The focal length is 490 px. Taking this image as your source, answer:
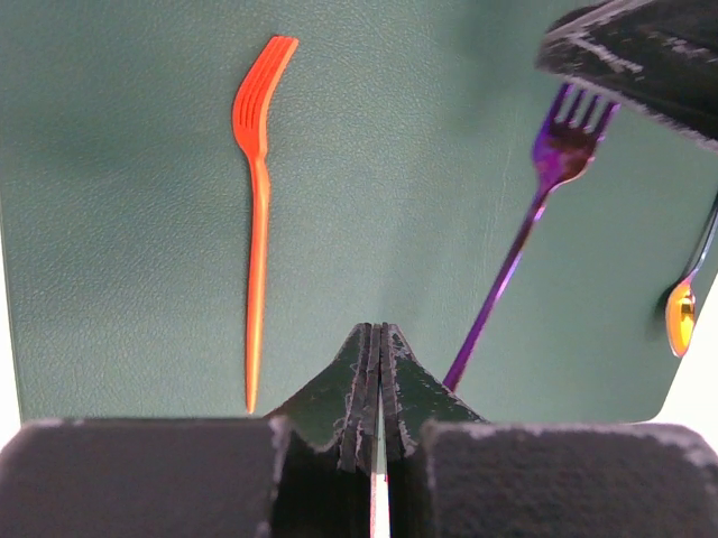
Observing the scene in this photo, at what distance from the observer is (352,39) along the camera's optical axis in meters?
0.215

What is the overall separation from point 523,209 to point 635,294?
129mm

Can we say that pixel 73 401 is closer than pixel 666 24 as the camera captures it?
No

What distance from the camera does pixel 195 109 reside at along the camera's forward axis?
0.203 metres

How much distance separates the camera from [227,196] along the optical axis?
0.218 metres

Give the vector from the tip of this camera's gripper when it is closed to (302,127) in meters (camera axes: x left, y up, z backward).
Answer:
(0.032, 0.083, -0.071)

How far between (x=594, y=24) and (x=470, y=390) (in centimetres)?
22.0

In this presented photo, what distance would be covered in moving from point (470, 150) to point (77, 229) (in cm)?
18.5

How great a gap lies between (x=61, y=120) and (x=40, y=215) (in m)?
0.038

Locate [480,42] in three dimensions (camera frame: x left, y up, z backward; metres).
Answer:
(-0.060, 0.111, -0.235)

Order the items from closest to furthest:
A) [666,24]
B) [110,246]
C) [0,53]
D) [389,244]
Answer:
[666,24] → [0,53] → [110,246] → [389,244]

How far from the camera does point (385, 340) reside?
0.410 feet

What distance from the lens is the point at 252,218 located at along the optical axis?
22.4 centimetres

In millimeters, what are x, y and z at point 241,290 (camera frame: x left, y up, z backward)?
(55, -10, -235)

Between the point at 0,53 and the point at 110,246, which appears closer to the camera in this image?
the point at 0,53

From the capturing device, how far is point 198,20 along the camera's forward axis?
193 millimetres

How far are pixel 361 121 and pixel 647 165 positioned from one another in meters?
0.195

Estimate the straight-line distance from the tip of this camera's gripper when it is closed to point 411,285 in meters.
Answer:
0.121

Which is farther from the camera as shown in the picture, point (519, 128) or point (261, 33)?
point (519, 128)

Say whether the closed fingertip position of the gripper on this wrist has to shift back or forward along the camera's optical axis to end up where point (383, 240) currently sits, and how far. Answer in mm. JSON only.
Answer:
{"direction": "forward", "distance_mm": 103}

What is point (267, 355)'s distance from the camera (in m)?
0.251

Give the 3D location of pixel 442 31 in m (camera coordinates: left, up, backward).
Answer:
(-0.039, 0.112, -0.228)

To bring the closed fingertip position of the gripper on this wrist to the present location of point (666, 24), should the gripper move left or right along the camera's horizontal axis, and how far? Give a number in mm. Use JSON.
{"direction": "right", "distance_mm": 89}

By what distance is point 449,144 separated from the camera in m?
0.247

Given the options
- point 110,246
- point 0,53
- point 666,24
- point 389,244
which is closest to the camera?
point 666,24

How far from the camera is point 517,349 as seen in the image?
31.1cm

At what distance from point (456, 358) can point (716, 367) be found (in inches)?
11.02
